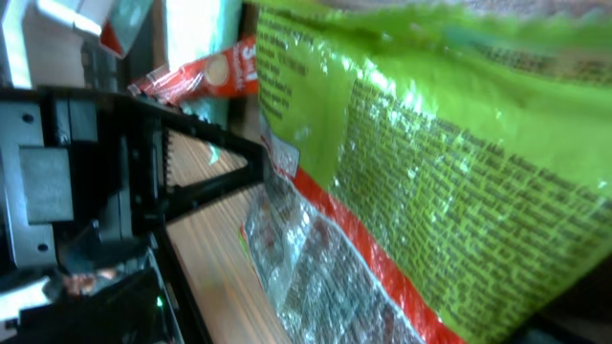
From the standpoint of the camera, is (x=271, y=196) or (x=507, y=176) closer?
(x=507, y=176)

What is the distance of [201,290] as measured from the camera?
1.151 ft

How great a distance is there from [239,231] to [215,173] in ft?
0.20

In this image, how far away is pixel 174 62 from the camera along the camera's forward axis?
0.724ft

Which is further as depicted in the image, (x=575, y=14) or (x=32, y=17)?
(x=32, y=17)

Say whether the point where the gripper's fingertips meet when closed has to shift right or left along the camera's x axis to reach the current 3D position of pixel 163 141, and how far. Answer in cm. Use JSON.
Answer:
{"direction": "left", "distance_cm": 6.4}

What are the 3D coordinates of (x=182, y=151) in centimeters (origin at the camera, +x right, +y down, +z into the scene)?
(-13.7, -2.3, 35.1)

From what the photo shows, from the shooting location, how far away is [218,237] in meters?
0.28

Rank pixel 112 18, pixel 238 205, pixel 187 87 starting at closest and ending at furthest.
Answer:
1. pixel 112 18
2. pixel 187 87
3. pixel 238 205

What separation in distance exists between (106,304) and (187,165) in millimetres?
278

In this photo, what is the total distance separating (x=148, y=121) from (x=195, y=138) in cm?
2.2

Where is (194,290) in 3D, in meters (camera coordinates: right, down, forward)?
(-0.132, 0.146, 0.376)

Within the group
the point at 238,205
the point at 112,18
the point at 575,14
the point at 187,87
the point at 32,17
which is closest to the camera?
the point at 575,14

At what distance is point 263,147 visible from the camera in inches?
6.47

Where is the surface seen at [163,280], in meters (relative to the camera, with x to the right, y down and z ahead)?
(-0.180, 0.141, 0.399)

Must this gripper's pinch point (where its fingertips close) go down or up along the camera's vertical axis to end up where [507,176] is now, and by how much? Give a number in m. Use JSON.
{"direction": "up", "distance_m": 0.034}

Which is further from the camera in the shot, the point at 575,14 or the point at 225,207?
the point at 225,207

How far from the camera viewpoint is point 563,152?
0.06 m

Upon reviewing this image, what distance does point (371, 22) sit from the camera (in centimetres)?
10.2

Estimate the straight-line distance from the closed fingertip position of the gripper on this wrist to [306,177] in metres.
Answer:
0.05

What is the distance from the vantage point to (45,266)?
0.11 meters

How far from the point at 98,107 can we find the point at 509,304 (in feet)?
0.47

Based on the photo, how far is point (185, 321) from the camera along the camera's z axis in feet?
1.16

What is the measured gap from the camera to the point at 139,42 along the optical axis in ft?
1.39

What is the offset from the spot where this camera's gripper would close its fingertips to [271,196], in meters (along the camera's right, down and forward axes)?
(-0.016, -0.022, 0.067)

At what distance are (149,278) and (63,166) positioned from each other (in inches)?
2.18

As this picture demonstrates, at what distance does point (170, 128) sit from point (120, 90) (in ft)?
1.17
